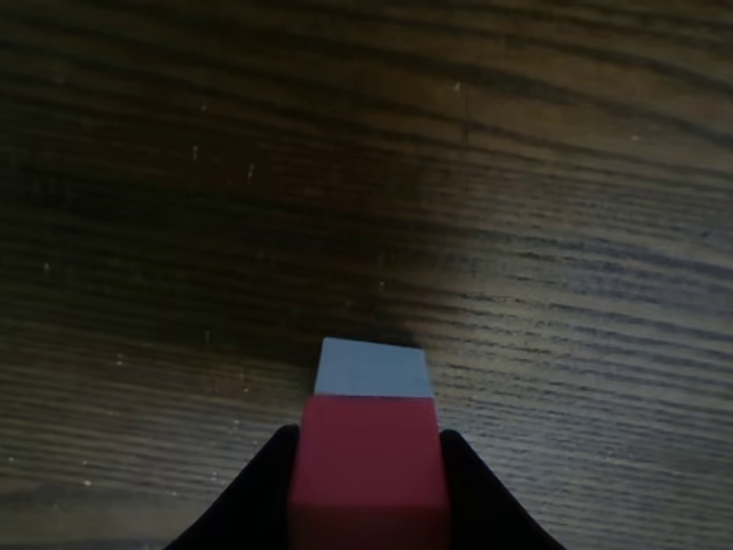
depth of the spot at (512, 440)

~135 millimetres

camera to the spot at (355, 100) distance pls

~109 millimetres

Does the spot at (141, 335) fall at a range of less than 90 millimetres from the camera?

No

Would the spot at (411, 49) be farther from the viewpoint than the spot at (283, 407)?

No

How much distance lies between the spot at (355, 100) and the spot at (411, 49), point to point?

~16 millimetres

